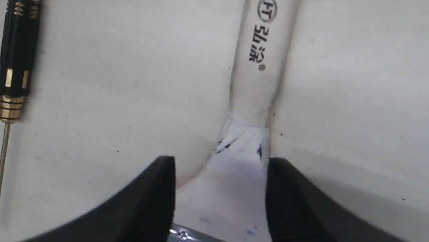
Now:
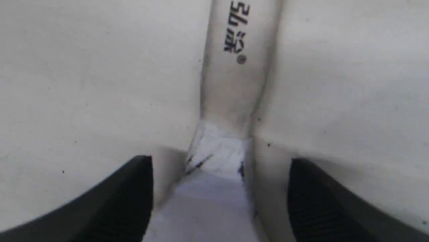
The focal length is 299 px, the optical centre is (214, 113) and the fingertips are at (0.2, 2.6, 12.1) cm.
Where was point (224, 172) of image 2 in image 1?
[246, 152]
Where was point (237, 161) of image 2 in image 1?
[256, 144]
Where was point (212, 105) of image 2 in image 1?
[238, 101]
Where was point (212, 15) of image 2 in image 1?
[241, 35]
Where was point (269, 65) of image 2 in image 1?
[283, 73]
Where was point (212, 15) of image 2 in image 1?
[240, 35]
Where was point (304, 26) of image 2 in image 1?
[310, 44]
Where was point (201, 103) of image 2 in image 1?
[230, 99]
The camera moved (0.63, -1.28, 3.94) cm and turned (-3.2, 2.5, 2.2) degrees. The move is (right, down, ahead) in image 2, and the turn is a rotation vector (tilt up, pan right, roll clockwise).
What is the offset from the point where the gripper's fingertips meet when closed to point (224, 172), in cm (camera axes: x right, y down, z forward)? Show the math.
Same point in image 1: (246, 152)
Lens distortion: small
With the camera's turn undone = (246, 152) rotated by (3.2, -2.5, -2.2) degrees = (234, 134)
Parallax in y = 134 - 172 = -38 px
Pixels from centre = 134 - 113 = 21 px
Depth = (focal length * move down - pixels from centre * move ahead) / parallax = (299 * (-1.28) - 21 * 3.94) / (-38) = (-382.72 - 82.74) / (-38) = -465.46 / (-38) = 12.2 cm
Right of the camera = (x - centre x) * depth / focal length = (224 - 214) * 12.2 / 299 = 0.4 cm
Down from the camera = (y - centre y) * depth / focal length = (172 - 113) * 12.2 / 299 = 2.4 cm
Offset = (right, down, depth) - fingertips = (0.4, 2.4, 12.2) - (0.2, 2.6, 12.1) = (0.2, -0.2, 0.1) cm
If I closed now, would that point be between the fingertips? yes
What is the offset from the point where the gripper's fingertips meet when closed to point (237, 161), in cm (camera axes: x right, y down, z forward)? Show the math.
Same point in image 1: (256, 144)
Lens distortion: small
With the camera's turn undone = (256, 144) rotated by (3.2, -2.5, -2.2) degrees = (243, 126)
Parallax in y = 126 - 161 = -35 px
Pixels from centre = 126 - 113 = 13 px
Depth = (focal length * move down - pixels from centre * move ahead) / parallax = (299 * (-1.28) - 13 * 3.94) / (-35) = (-382.72 - 51.22) / (-35) = -433.94 / (-35) = 12.4 cm
Right of the camera = (x - centre x) * depth / focal length = (237 - 214) * 12.4 / 299 = 1.0 cm
Down from the camera = (y - centre y) * depth / focal length = (161 - 113) * 12.4 / 299 = 2.0 cm
Offset = (right, down, depth) - fingertips = (1.0, 2.0, 12.4) - (0.2, 2.6, 12.1) = (0.8, -0.6, 0.3) cm
If I closed now, would that point be between the fingertips? maybe
